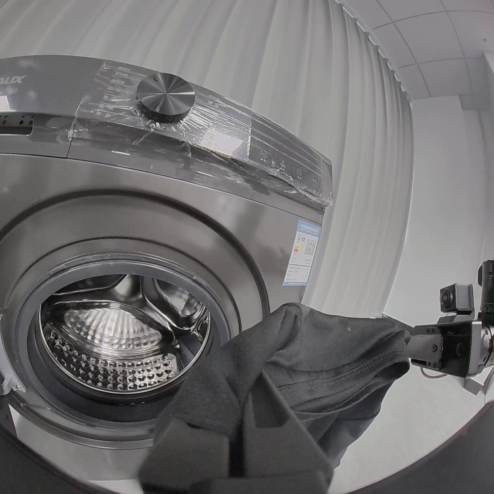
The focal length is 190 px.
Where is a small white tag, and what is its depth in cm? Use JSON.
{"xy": [305, 246], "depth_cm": 30.6}
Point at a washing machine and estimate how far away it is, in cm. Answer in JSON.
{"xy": [120, 219], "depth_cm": 18.1}
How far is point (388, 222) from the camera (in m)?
1.334
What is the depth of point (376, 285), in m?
1.505
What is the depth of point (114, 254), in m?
0.183
